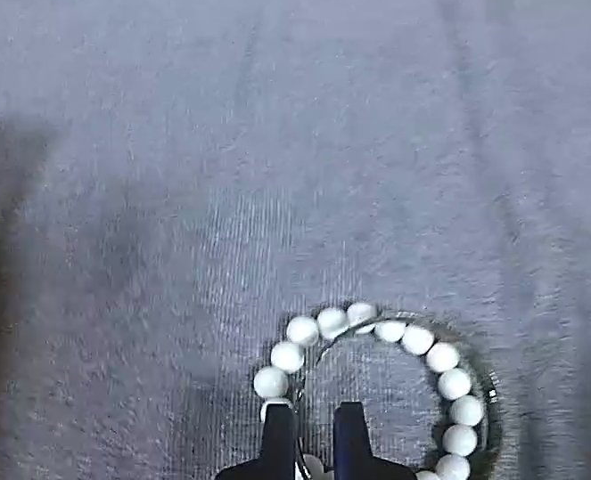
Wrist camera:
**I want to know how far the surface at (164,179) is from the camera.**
19.6 cm

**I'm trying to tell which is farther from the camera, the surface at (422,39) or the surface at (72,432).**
the surface at (422,39)

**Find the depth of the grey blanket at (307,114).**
22.5 cm

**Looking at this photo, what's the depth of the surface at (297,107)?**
22.7 cm

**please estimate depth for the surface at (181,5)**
27.3 cm

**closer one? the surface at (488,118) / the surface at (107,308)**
the surface at (107,308)

